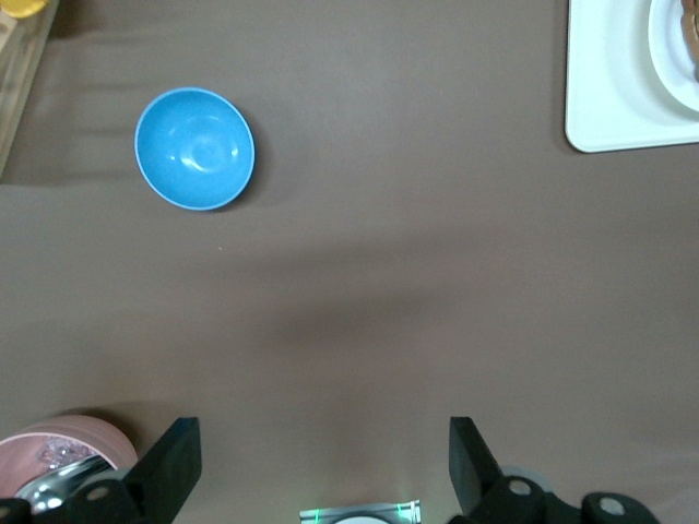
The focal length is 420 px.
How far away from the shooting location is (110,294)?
57.0cm

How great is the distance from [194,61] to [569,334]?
615 millimetres

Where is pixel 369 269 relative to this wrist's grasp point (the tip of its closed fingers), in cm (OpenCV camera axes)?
(3.3, -5.9, 40.8)

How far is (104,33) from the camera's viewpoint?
0.491 metres

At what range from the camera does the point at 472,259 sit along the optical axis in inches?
22.60

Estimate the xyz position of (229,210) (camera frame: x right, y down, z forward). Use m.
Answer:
(-0.159, -0.073, 0.547)

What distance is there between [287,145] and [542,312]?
41.6cm

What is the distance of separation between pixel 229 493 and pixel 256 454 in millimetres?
85

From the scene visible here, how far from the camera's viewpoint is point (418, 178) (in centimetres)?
54.5

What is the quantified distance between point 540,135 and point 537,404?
38.9 cm

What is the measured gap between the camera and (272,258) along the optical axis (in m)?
0.565

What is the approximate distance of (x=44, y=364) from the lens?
1.947ft

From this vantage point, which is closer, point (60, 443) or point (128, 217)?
point (128, 217)

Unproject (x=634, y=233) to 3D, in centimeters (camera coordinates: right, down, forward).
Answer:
(38.2, -4.6, 57.1)

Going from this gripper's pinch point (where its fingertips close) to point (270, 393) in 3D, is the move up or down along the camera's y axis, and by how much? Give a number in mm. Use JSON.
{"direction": "down", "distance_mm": 123}

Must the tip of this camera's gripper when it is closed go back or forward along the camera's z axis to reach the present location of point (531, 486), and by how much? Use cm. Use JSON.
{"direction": "back", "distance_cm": 6.2}

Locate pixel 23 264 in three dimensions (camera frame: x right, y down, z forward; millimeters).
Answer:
(-438, -3, 557)

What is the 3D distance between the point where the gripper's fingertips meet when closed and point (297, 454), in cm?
53.4

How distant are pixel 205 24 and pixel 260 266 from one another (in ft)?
0.979

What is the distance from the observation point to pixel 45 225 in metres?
0.545

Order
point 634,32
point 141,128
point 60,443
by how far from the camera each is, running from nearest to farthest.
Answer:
1. point 141,128
2. point 634,32
3. point 60,443

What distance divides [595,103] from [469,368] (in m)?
0.389

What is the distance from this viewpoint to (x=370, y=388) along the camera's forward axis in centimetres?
61.8

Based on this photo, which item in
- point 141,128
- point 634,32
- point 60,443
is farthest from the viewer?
point 60,443

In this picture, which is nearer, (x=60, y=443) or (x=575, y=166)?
(x=575, y=166)

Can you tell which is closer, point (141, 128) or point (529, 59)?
point (141, 128)

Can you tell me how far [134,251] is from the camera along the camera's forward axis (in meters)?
0.557
